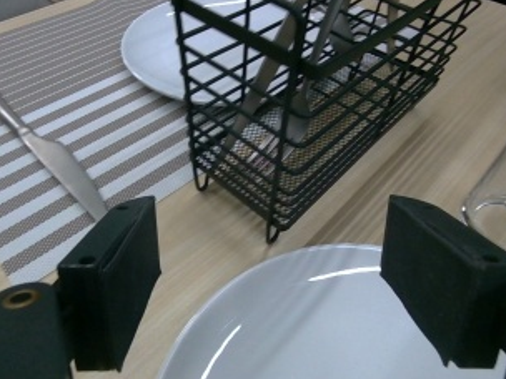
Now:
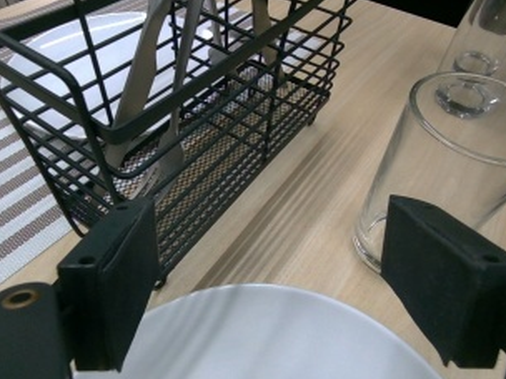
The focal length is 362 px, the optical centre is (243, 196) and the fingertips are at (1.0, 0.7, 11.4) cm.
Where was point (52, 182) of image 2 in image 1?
[192, 129]
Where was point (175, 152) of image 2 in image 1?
[305, 123]
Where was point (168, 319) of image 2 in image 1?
[282, 272]
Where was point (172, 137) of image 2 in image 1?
[303, 107]
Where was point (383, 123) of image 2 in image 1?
[487, 114]
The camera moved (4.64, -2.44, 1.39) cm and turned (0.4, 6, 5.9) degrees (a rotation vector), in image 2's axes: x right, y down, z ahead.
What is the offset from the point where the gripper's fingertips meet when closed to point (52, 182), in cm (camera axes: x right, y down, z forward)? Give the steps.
In image 1: (192, 129)
Lens distortion: small
Corrected for the turn = (192, 129) rotated by (-0.4, -6, -5.9) degrees = (146, 138)
Parallax in x = 146 - 52 = 94 px
Pixels from centre = 146 - 243 = -97 px
Depth = (focal length · move right - pixels from centre · move ahead) / parallax = (362 · 4.64 - (-97) · 1.39) / 94 = (1679.68 - (-134.83)) / 94 = 1814.51 / 94 = 19.3 cm
Right of the camera = (x - centre x) · depth / focal length = (52 - 243) · 19.3 / 362 = -10.2 cm
Down from the camera = (y - centre y) · depth / focal length = (182 - 196) · 19.3 / 362 = -0.7 cm
Offset = (right, down, depth) - fingertips = (-10.2, -0.7, 19.3) - (1.0, 0.7, 11.4) = (-11.2, -1.4, 7.9) cm
Would closing now pinch that exact spot? no
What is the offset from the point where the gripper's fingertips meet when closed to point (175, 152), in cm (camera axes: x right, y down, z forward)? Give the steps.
In image 1: (305, 123)
Lens distortion: small
Corrected for the turn = (305, 123) rotated by (-0.4, -6, -5.9) degrees = (259, 122)
Parallax in x = 259 - 175 = 84 px
Pixels from centre = 259 - 243 = 16 px
Depth = (focal length · move right - pixels from centre · move ahead) / parallax = (362 · 4.64 - 16 · 1.39) / 84 = (1679.68 - 22.24) / 84 = 1657.44 / 84 = 19.7 cm
Right of the camera = (x - centre x) · depth / focal length = (175 - 243) · 19.7 / 362 = -3.7 cm
Down from the camera = (y - centre y) · depth / focal length = (152 - 196) · 19.7 / 362 = -2.4 cm
Offset = (right, down, depth) - fingertips = (-3.7, -2.4, 19.7) - (1.0, 0.7, 11.4) = (-4.7, -3.1, 8.3) cm
Would closing now pinch that exact spot? no
